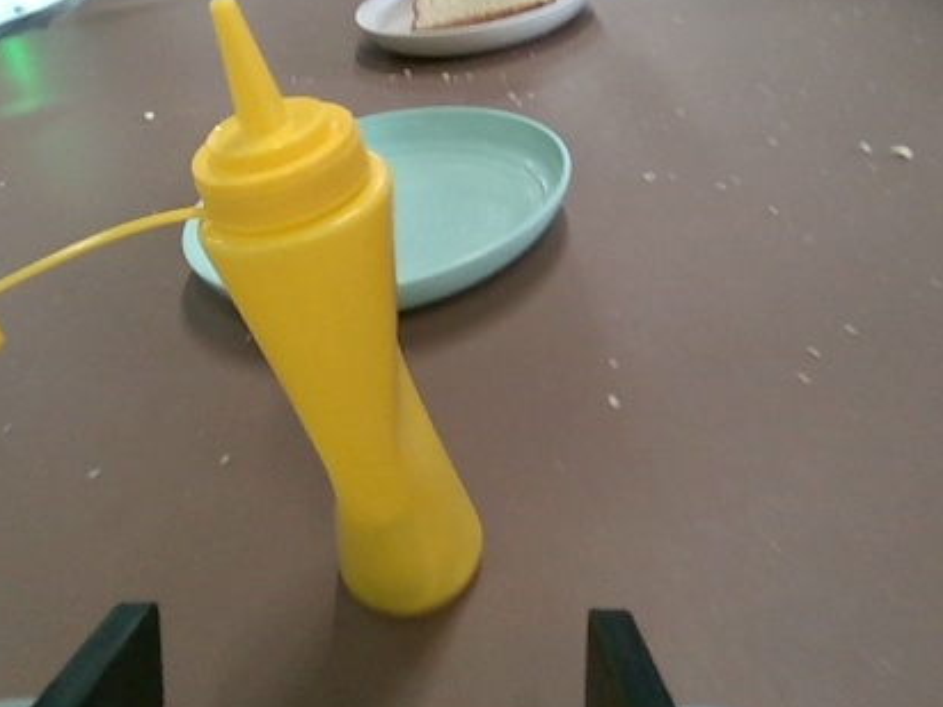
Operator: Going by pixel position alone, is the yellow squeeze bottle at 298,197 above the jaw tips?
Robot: Yes.
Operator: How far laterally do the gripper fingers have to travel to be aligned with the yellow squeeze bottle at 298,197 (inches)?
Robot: My estimate is 0.7 inches left.
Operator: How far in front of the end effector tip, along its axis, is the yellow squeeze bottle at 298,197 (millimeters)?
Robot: Around 23 millimeters to go.
